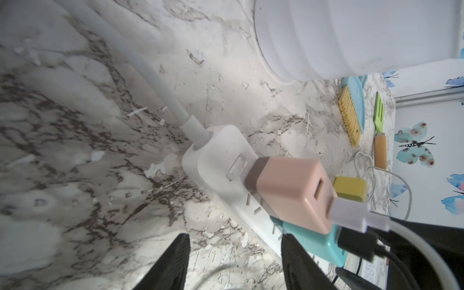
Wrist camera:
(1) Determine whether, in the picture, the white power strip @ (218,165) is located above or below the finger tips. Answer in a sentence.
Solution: The white power strip @ (218,165) appears above the finger tips in the picture.
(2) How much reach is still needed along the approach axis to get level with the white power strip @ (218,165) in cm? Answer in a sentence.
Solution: Counting only the direction the gripper points, the white power strip @ (218,165) is ahead of the jaw tips by 2.4 centimeters.
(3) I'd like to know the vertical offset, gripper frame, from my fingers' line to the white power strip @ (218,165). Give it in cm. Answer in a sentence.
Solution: In the wrist camera image, the vertical offset of the white power strip @ (218,165) from the gripper's pointing line is 3.3 centimeters up.
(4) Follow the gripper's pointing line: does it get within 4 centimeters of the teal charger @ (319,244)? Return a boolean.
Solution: False
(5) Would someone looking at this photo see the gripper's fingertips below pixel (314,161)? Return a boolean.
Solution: True.
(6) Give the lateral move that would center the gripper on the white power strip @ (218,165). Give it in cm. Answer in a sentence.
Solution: Centering the tool tip on the white power strip @ (218,165) calls for a sideways translation of 1.0 centimeters to the left.
